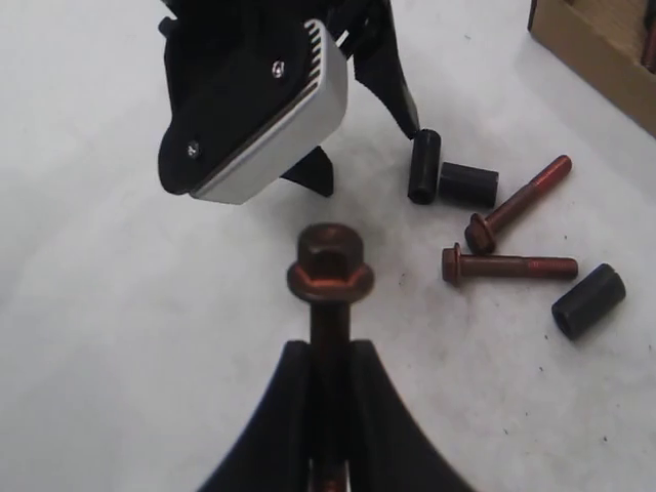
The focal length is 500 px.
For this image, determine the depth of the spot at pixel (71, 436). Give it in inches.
10.5 inches.
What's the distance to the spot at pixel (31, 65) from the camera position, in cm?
37.1 centimetres.
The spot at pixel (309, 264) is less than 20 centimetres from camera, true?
Yes.
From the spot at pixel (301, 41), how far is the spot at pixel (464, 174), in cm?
14.9 centimetres.
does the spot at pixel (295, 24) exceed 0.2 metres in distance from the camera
No.
